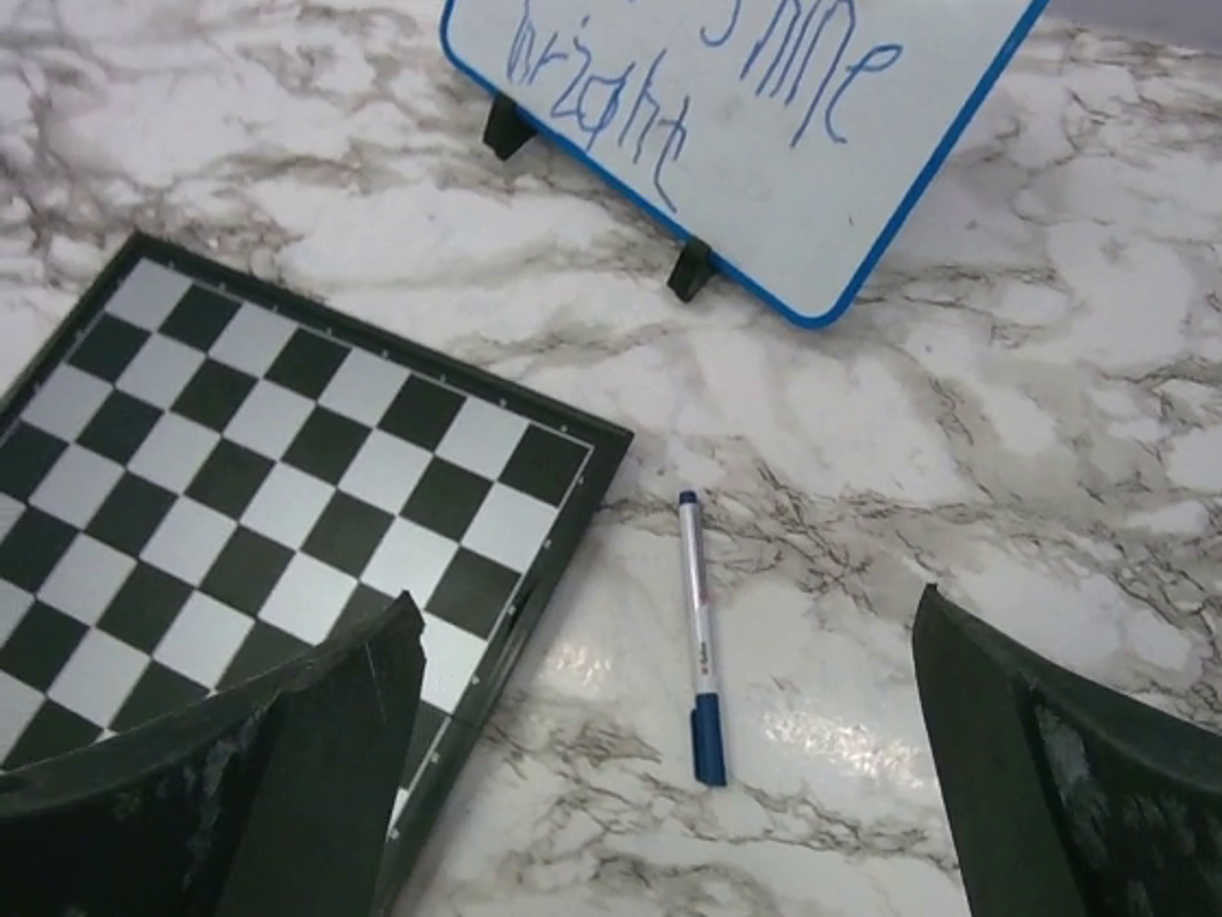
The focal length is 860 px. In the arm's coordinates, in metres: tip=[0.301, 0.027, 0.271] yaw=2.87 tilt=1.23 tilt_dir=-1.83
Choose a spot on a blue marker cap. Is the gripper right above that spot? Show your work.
Blue marker cap: at (709, 754)
Spot straight below the gripper: (710, 748)
Error right in the image ~ -0.001 m
Error up in the image ~ -0.003 m
Image right, in the arm's axes = (cos(yaw), sin(yaw)) = (cos(2.87), sin(2.87)) = (-0.963, 0.268)
Image up, in the arm's axes = (-sin(yaw), cos(yaw)) = (-0.268, -0.963)
Move = error right * image right + error up * image up = -0.001 * (-0.963, 0.268) + (-0.003) * (-0.268, -0.963) = (0.002, 0.003) m
Goal = tip + move = (0.301, 0.027) + (0.002, 0.003) = (0.303, 0.030) m
Distance to move = sqrt(0.002**2 + 0.003**2) = 0.004 m
Lined up (within 0.02 m)? 0.004 < 0.02, so yes
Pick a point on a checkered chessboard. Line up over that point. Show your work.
Checkered chessboard: at (229, 475)
Spot straight below the gripper: (710, 748)
Error right in the image ~ -0.239 m
Error up in the image ~ 0.134 m
Image right, in the arm's axes = (cos(yaw), sin(yaw)) = (cos(2.87), sin(2.87)) = (-0.963, 0.268)
Image up, in the arm's axes = (-sin(yaw), cos(yaw)) = (-0.268, -0.963)
Move = error right * image right + error up * image up = -0.239 * (-0.963, 0.268) + 0.134 * (-0.268, -0.963) = (0.194, -0.193) m
Goal = tip + move = (0.301, 0.027) + (0.194, -0.193) = (0.495, -0.166) m
Distance to move = sqrt(0.194**2 + (-0.193)**2) = 0.274 m
Lined up before the move (within 0.02 m)? 0.274 >= 0.02, so no
